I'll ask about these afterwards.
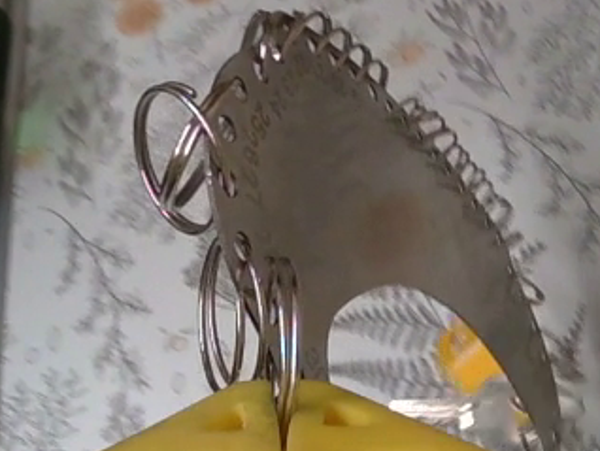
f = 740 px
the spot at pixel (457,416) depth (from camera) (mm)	273
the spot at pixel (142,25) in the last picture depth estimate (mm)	412
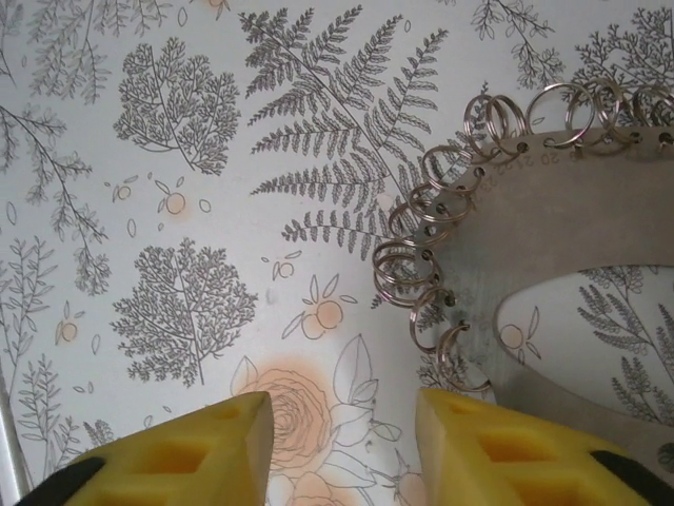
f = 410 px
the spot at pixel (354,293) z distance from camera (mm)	158
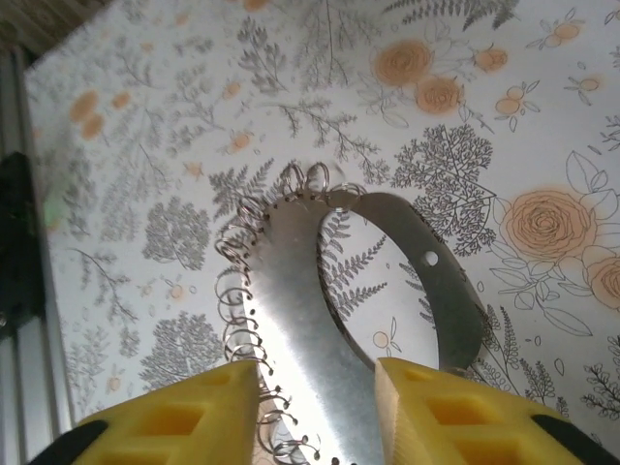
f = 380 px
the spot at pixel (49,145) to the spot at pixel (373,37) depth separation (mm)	106
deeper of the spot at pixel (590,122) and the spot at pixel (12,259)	spot at pixel (12,259)
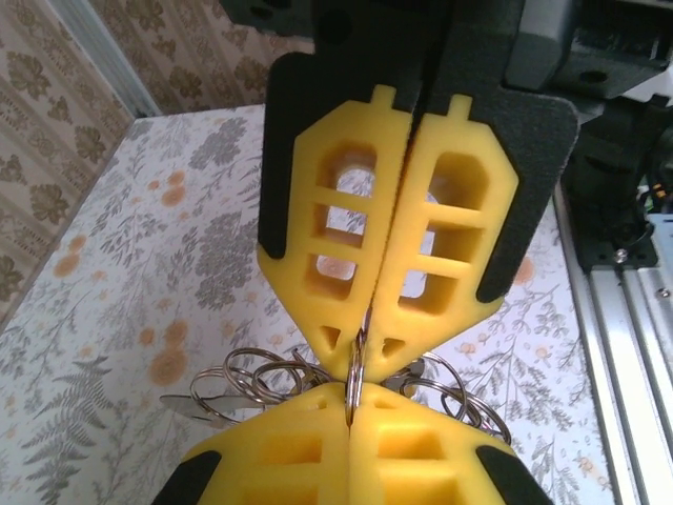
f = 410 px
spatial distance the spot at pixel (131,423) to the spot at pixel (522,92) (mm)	489
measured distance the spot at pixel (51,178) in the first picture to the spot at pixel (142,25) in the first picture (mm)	107
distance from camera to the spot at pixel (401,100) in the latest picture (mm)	72
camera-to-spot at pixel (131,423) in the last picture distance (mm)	432
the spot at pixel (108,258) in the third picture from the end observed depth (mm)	177
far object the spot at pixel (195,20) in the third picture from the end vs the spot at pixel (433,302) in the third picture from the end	spot at pixel (195,20) in the third picture from the end
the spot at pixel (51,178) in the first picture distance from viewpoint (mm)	369
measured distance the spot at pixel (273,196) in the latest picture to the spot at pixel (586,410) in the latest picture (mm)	382
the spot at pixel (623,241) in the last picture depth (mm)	420
